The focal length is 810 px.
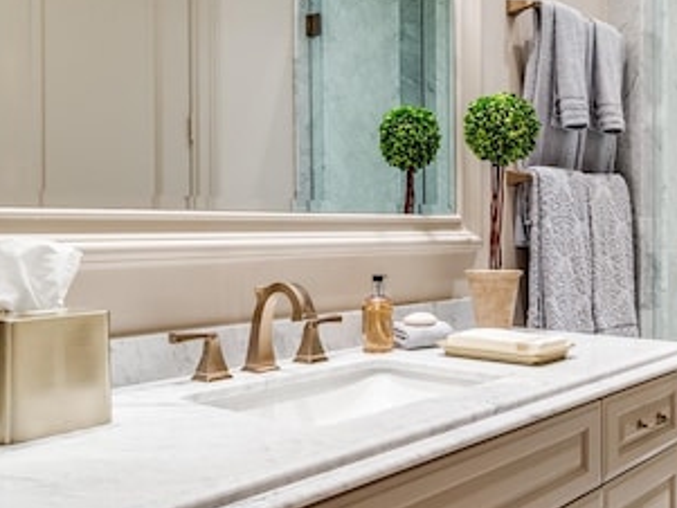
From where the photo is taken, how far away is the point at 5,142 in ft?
3.93

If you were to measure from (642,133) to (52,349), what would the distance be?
6.07 ft

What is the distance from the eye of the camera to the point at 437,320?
65.3 inches

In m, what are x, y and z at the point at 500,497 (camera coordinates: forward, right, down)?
(1.04, 0.21, 0.32)

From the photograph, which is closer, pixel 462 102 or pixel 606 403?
pixel 606 403

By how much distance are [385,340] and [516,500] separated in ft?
1.69

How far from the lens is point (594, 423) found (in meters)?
1.23

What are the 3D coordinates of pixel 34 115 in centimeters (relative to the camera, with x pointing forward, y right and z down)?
(122, -41, -19)

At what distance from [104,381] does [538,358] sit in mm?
678

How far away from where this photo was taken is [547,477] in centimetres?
113

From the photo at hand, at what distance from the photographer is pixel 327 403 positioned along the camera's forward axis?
138 centimetres

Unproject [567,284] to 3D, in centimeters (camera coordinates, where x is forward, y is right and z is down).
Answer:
(195, 57, 8)

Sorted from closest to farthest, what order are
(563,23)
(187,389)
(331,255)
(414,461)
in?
(414,461) < (187,389) < (331,255) < (563,23)

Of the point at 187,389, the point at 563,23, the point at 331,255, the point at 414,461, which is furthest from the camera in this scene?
the point at 563,23

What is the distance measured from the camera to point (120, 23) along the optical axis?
131 cm

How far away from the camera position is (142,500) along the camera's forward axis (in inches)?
28.6

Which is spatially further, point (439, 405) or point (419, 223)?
point (419, 223)

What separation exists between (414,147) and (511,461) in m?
0.85

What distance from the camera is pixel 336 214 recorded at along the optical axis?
5.29 ft

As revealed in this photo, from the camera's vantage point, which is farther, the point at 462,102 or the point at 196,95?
the point at 462,102

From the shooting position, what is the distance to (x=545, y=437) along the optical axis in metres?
1.12

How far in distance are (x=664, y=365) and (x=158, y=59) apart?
100 centimetres

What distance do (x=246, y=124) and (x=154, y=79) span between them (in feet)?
0.59
